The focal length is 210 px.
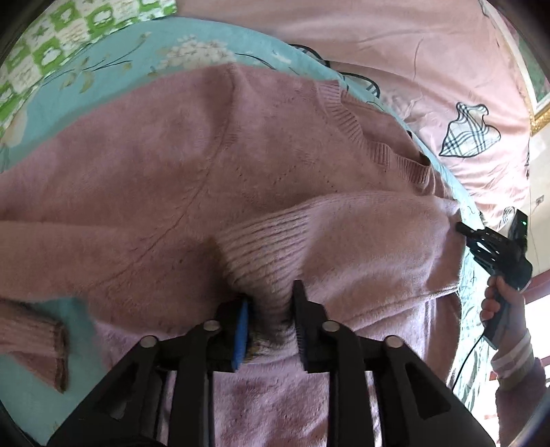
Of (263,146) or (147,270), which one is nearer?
(147,270)

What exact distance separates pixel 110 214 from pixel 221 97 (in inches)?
4.73

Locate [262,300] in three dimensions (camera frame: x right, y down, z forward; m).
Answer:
(-0.004, 0.034, 0.100)

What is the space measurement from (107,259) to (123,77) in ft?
0.549

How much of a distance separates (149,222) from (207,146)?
65 millimetres

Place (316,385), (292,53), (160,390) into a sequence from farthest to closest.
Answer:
(292,53) > (316,385) > (160,390)

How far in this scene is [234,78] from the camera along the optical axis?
14.6 cm

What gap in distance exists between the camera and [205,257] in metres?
0.114

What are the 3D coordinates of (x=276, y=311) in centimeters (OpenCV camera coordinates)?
(0.2, 4.1, 10.1)

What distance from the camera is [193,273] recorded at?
11.1 centimetres

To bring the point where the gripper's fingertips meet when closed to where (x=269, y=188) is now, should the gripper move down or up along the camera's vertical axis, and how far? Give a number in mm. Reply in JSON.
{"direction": "up", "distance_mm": 63}

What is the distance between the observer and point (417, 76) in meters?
0.201

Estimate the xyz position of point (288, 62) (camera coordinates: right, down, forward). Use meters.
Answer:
(0.022, -0.225, 0.218)

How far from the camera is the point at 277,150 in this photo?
153mm

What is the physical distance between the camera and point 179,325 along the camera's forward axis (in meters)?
0.101

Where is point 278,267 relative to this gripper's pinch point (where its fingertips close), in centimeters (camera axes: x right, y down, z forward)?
(0.4, -1.6, -2.7)

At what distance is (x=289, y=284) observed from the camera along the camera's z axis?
0.106 metres

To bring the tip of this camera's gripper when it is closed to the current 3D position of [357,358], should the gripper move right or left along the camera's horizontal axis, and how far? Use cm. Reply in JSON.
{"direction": "right", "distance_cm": 2.9}

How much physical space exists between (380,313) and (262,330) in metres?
0.117

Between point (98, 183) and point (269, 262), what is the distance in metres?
0.120

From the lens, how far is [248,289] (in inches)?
3.92

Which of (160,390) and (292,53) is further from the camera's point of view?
(292,53)

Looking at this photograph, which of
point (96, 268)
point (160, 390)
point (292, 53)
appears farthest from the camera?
point (292, 53)

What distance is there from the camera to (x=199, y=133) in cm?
13.3

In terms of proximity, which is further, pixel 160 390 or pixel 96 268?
pixel 96 268

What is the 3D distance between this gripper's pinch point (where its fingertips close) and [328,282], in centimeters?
3.9

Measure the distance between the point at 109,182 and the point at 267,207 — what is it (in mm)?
110
